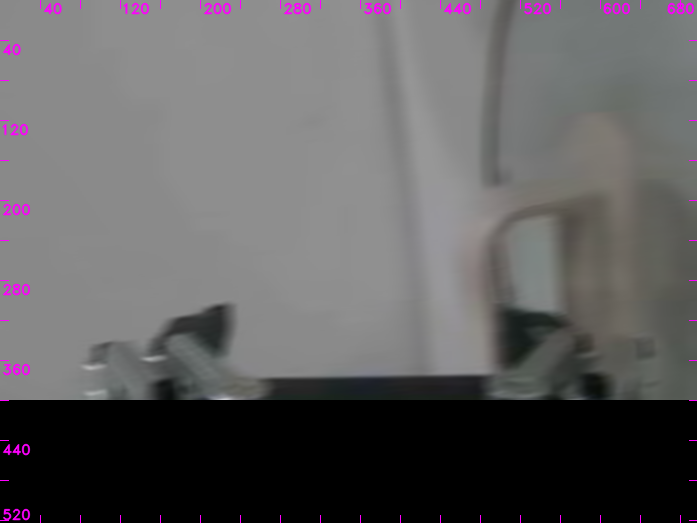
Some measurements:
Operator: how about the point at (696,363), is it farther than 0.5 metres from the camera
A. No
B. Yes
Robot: A
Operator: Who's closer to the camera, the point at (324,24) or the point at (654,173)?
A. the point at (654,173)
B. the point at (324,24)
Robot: A
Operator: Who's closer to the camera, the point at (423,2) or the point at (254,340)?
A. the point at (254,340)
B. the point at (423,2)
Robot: B
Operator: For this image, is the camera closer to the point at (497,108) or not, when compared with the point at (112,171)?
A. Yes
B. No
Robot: A
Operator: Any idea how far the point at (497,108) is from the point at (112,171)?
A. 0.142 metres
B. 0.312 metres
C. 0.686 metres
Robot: B
